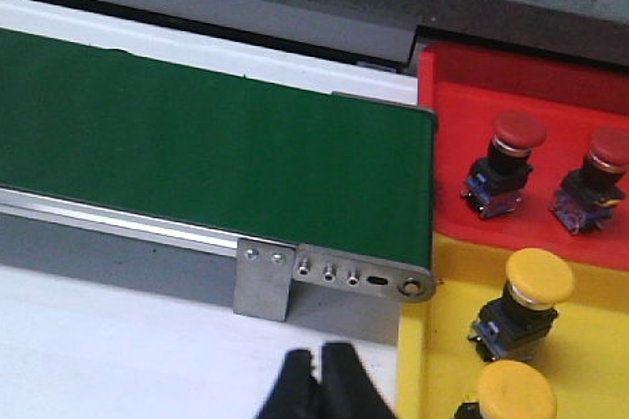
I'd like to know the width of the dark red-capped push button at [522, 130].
3.5 centimeters
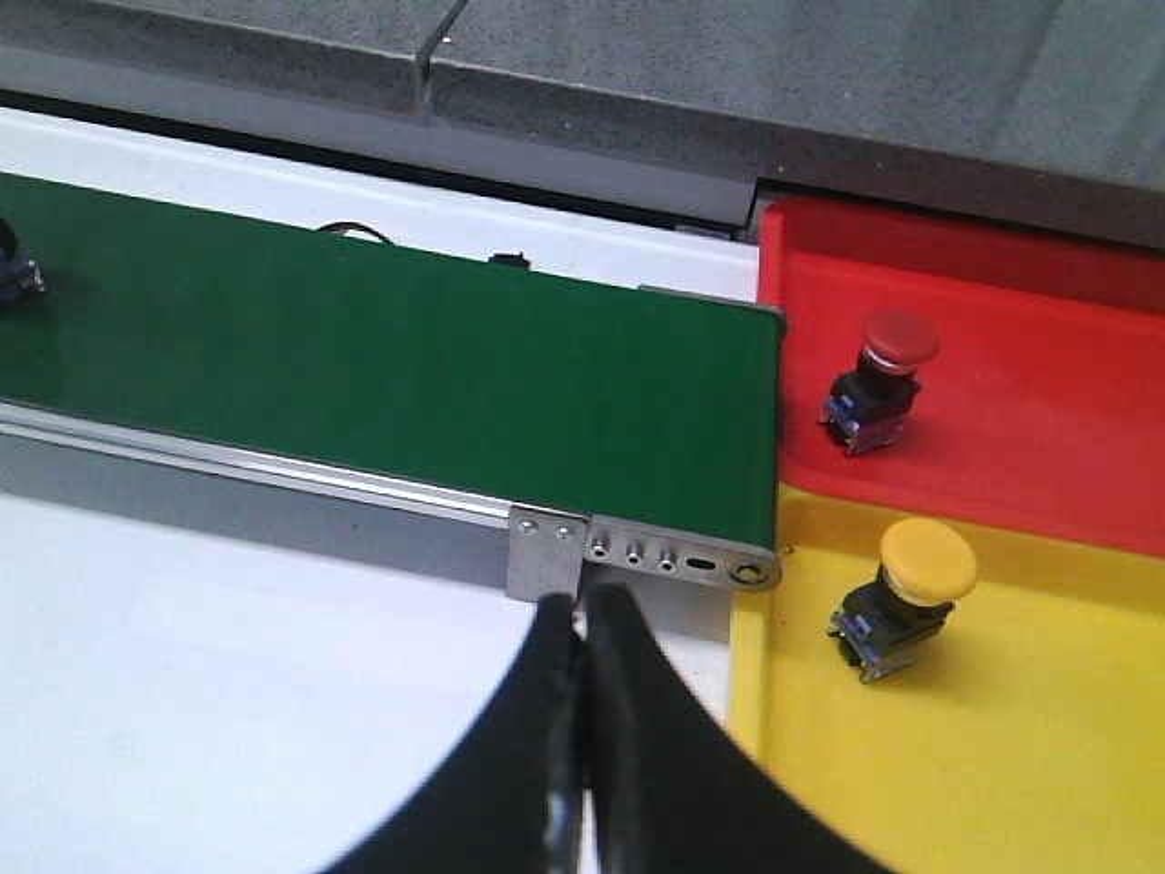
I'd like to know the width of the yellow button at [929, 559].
3.7 centimeters
